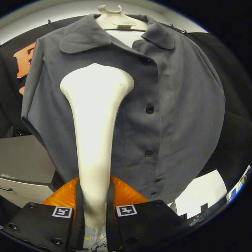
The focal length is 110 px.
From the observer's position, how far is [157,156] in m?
0.236

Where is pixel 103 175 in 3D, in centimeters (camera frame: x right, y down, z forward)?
(-2.0, 5.6, 10.2)

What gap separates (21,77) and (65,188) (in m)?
1.052

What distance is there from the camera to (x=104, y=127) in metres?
0.108

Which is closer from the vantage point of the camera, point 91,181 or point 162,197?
point 91,181

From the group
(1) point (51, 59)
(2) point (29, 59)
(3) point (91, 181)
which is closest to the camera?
(3) point (91, 181)

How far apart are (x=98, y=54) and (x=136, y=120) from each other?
14.7cm

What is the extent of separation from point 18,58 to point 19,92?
381 millimetres

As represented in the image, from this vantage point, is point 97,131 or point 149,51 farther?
point 149,51

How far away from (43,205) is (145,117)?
0.199m

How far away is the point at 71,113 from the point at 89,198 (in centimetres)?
14.8

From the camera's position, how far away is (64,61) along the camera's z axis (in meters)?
0.147

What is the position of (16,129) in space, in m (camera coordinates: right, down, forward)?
(-1.063, 0.025, 0.750)

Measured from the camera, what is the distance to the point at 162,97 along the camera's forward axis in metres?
0.198

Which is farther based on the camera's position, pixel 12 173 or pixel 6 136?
pixel 6 136

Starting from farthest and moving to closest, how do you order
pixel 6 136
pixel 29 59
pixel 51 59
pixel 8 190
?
pixel 6 136 > pixel 29 59 > pixel 8 190 > pixel 51 59

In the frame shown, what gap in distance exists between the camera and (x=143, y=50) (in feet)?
0.528

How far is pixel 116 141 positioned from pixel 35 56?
0.843 ft

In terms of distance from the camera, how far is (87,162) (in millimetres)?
100

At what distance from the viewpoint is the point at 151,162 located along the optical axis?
0.240 metres

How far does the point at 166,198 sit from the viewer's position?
0.302m

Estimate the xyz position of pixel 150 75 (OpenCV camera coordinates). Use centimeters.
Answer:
(4.8, -9.7, 17.7)

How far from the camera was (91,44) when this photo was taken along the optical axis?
139mm
